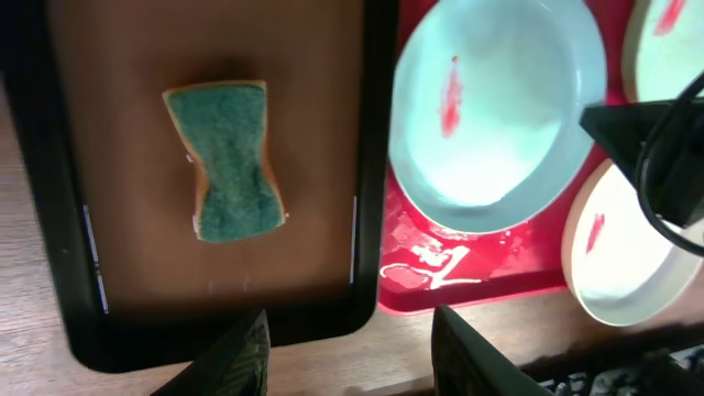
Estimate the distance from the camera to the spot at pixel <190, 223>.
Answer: 237 mm
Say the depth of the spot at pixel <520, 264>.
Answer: 341 mm
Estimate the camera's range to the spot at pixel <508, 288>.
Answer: 341 mm
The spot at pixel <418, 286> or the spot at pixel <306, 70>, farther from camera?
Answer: The spot at pixel <418, 286>
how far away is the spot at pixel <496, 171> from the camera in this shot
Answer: 296 mm
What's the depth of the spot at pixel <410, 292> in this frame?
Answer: 311 mm
